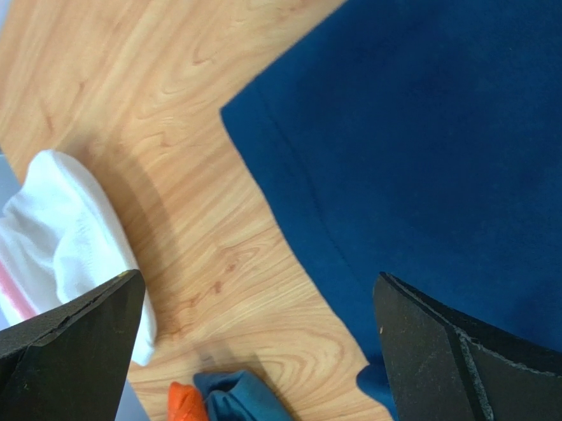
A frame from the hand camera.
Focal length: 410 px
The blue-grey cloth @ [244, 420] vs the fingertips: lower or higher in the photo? The blue-grey cloth @ [244, 420] is lower in the photo.
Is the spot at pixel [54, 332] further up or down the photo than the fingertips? The spot at pixel [54, 332] is further down in the photo.
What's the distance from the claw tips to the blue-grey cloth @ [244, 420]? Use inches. 6 inches, roughly.
